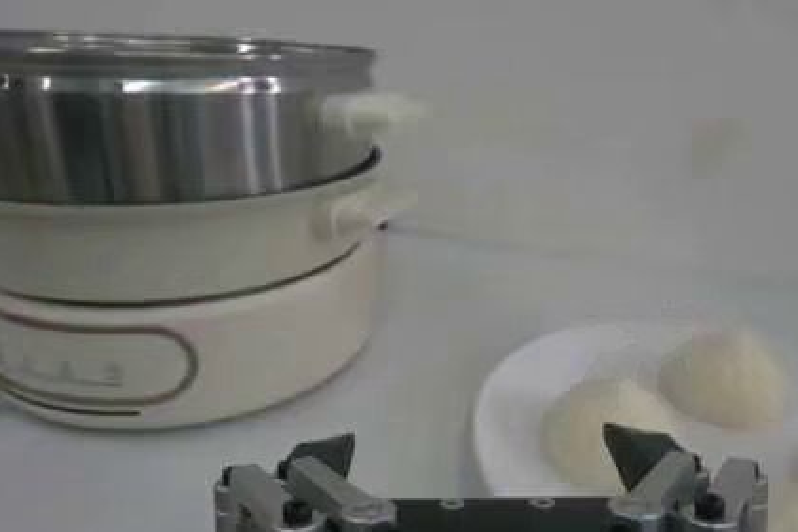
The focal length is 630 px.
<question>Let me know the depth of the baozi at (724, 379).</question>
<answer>437 mm</answer>
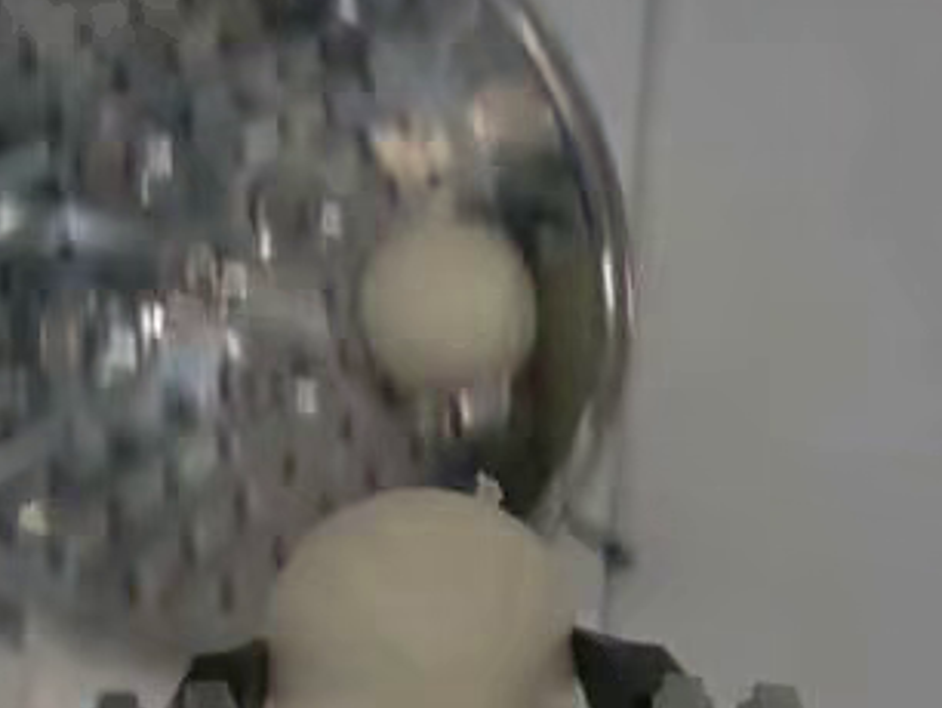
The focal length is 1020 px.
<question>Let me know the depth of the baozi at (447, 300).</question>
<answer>401 mm</answer>
